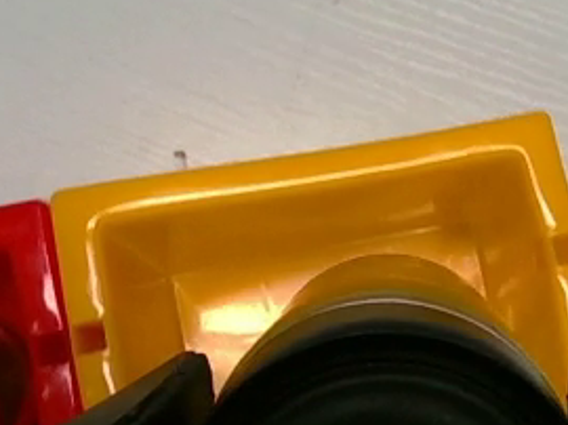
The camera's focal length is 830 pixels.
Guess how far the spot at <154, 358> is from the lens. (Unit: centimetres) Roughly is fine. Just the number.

22

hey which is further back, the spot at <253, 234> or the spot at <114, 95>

spot at <114, 95>

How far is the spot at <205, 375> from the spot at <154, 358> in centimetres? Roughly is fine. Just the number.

8

